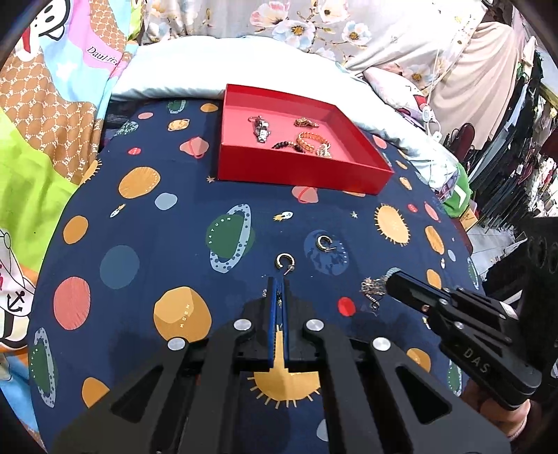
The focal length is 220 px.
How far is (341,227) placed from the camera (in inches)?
9.78

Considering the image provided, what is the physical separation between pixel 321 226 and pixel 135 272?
19.5cm

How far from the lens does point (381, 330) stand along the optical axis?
0.180m

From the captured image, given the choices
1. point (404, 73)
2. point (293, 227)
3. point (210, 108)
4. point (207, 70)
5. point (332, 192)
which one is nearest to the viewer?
point (293, 227)

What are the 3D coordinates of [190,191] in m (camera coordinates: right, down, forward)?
(-0.096, -0.038, 0.216)

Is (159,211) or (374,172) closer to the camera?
(159,211)

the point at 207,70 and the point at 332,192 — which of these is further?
the point at 207,70

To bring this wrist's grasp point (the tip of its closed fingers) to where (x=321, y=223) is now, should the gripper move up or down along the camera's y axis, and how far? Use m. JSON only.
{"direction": "up", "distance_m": 0.039}

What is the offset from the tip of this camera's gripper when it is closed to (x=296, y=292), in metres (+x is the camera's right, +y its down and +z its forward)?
(0.015, 0.023, 0.053)

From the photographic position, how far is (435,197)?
0.411 meters

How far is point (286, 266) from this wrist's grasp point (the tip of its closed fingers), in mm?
67

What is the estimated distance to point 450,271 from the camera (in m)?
0.266

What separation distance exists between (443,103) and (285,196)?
4.629 ft

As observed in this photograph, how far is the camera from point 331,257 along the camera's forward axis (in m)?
0.217

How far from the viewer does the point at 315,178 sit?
0.262m

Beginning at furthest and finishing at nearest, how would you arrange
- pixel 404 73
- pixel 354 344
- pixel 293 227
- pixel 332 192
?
pixel 404 73 → pixel 332 192 → pixel 293 227 → pixel 354 344

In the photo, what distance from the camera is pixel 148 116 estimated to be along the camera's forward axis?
294mm

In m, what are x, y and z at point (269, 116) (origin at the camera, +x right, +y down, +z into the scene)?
(-0.018, -0.211, 0.374)

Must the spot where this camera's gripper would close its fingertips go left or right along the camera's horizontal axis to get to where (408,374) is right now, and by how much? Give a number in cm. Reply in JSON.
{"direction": "right", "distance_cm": 4.3}

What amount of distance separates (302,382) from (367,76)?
4.432ft

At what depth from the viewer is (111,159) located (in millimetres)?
212

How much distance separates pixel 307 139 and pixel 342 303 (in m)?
0.283

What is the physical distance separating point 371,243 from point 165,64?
61.1 centimetres

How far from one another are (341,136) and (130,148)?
378 millimetres

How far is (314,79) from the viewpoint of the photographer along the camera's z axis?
0.610m

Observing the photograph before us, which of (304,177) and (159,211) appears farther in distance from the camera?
(304,177)

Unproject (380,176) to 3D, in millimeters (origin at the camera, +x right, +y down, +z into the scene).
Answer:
(143, -72, 274)
